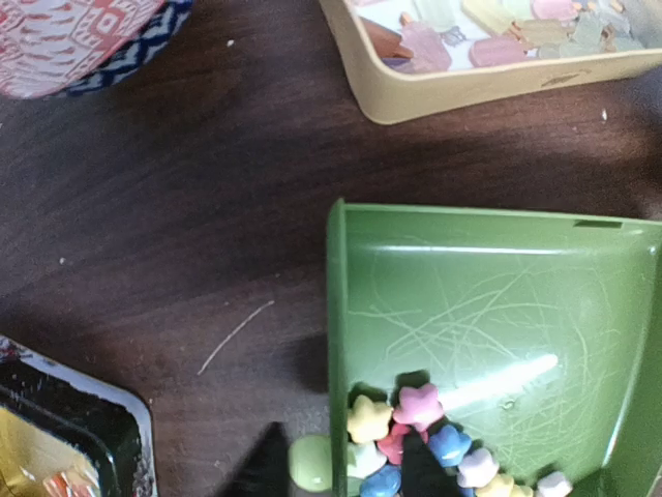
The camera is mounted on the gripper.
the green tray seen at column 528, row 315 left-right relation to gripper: right
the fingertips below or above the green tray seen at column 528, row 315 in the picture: below
